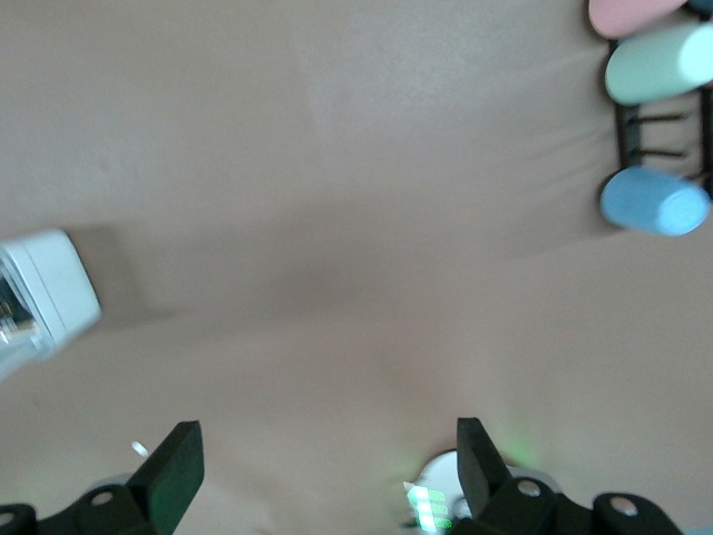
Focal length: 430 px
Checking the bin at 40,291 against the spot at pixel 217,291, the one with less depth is the bin at 40,291.
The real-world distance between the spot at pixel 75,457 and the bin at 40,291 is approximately 39.8 cm.
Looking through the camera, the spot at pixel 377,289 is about 65.1 cm away.
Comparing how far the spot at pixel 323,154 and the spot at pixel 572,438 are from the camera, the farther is the spot at pixel 572,438.
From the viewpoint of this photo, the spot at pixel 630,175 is 55.2 cm away.
